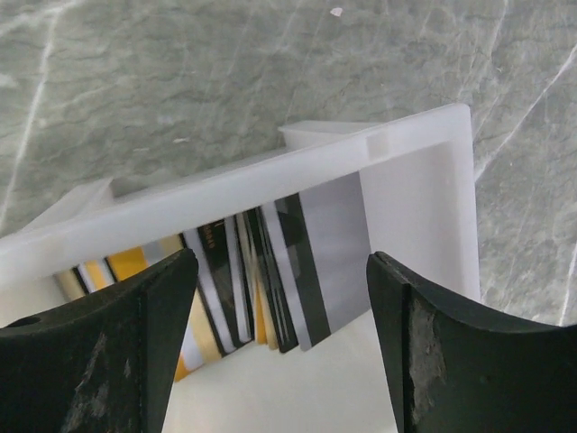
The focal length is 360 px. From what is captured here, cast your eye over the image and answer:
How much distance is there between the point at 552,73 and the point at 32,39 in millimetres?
277

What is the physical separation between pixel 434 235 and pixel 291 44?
10.6 cm

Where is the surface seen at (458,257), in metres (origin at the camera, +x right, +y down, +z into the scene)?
(0.058, 0.016, 0.126)

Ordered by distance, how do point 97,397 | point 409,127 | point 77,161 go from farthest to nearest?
point 77,161
point 409,127
point 97,397

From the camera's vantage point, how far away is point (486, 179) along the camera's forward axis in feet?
0.740

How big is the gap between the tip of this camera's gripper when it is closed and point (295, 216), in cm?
2.5

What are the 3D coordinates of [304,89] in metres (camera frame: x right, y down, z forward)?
(0.004, -0.060, 0.171)

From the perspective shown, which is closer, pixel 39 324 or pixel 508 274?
pixel 39 324

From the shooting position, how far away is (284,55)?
0.164 m

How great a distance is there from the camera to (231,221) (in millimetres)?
161

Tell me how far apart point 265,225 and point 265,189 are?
0.069m

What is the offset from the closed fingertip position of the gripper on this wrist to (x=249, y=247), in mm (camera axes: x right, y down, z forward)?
(-18, -1, 17)

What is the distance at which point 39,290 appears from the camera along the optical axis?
0.479 feet

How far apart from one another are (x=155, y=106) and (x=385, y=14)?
120mm

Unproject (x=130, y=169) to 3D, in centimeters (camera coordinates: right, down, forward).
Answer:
(-7.2, -2.0, 15.4)

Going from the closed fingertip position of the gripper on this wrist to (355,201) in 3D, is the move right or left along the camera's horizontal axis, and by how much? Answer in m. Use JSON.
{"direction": "right", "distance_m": 0.034}

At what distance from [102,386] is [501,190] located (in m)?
0.244

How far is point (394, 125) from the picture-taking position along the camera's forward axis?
0.341ft

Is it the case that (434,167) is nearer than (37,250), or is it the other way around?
(37,250)

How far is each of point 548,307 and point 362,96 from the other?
24.0 cm

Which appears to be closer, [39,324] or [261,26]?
[39,324]

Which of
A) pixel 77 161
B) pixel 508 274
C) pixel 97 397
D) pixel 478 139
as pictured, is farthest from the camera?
pixel 508 274

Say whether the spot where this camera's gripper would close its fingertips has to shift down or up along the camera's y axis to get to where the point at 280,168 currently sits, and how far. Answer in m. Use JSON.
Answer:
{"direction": "up", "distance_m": 0.029}

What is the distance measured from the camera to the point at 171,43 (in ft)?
0.483

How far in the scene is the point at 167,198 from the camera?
8.9cm

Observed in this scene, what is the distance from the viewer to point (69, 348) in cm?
6.3

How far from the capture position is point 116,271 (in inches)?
5.85
